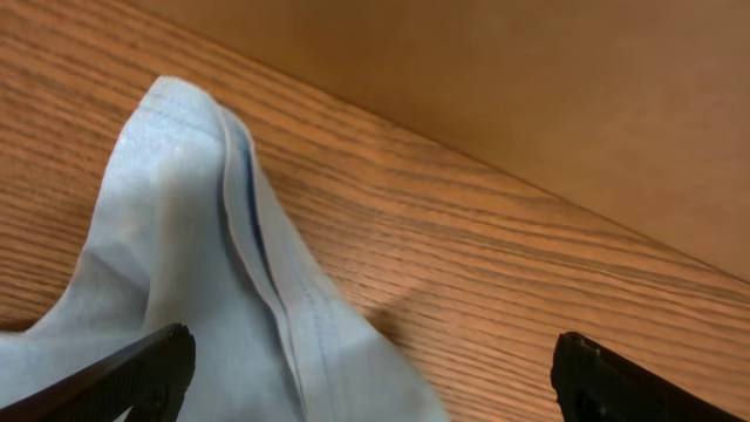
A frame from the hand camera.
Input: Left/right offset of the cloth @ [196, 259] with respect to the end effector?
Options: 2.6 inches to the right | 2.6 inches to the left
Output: 2.6 inches to the left
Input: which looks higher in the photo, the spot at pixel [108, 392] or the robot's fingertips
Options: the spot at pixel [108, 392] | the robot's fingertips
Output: the robot's fingertips
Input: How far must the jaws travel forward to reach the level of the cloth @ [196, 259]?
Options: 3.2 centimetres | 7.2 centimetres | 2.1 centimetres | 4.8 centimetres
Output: 4.8 centimetres
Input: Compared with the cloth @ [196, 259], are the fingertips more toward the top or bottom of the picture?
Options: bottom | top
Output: bottom
